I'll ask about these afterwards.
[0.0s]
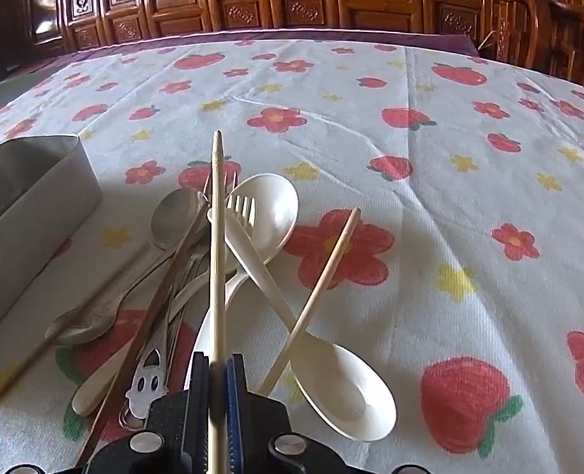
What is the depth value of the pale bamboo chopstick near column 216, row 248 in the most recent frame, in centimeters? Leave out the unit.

15.4

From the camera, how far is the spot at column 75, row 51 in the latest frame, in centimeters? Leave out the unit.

140.0

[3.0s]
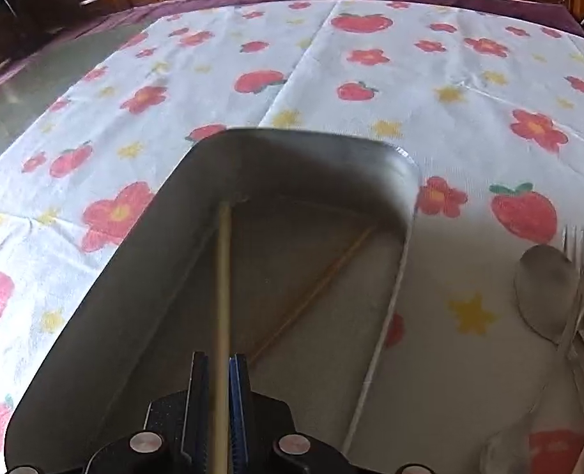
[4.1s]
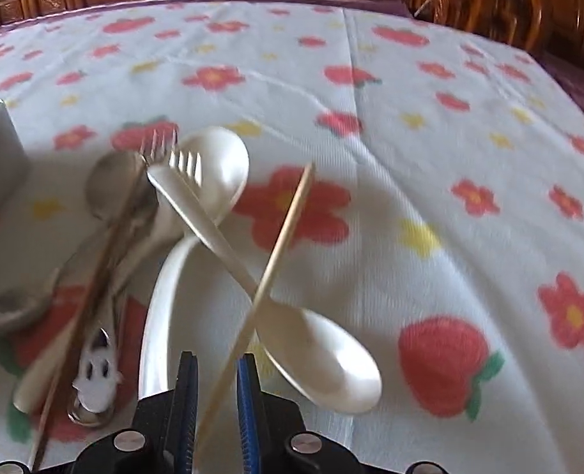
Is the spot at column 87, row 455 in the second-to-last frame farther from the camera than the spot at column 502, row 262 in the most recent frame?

no

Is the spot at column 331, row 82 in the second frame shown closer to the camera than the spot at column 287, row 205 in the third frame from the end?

no

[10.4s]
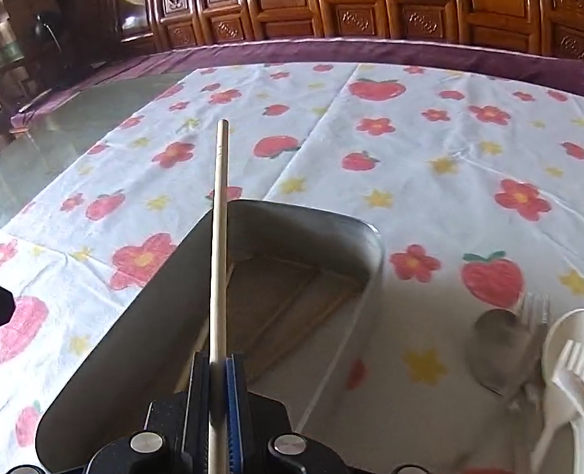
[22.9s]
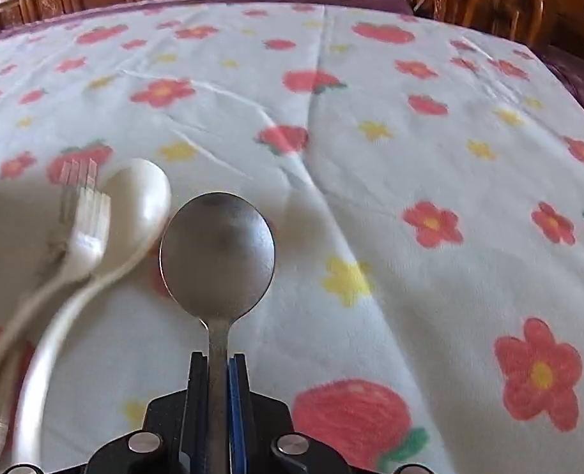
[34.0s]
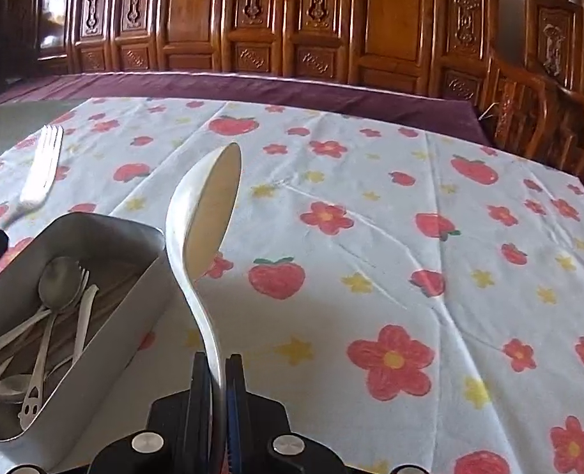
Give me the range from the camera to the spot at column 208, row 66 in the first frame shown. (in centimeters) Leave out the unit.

53.1

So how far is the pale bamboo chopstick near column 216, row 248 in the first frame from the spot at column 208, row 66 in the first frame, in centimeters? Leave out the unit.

46.4

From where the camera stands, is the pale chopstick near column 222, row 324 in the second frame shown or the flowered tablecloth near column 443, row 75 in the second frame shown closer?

pale chopstick

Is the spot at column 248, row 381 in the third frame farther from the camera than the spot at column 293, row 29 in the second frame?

no

